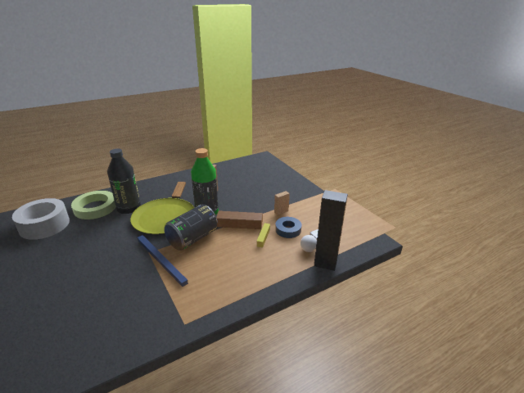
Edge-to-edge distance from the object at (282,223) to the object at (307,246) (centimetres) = 4
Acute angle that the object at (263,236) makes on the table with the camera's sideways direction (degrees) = 75
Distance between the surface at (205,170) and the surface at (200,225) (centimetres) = 14
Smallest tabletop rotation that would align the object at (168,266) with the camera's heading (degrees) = 43
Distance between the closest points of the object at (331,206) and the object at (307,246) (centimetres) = 1
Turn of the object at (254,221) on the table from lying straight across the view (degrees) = 4
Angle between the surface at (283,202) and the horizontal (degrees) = 90
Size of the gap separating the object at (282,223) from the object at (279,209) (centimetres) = 4
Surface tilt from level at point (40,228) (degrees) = 90
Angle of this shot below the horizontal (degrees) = 32
